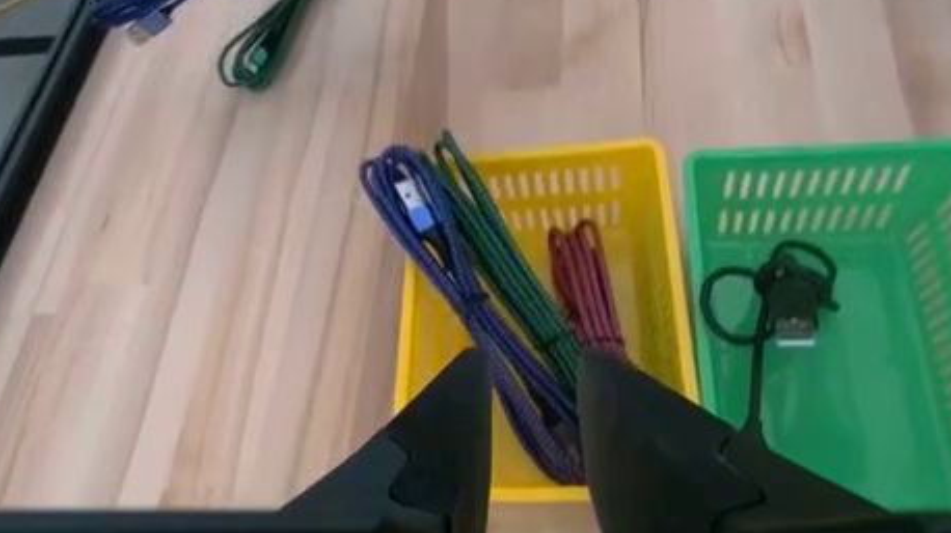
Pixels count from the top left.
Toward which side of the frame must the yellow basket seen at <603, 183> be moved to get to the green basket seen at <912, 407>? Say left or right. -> right
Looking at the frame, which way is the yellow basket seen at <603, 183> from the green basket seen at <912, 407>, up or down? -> up
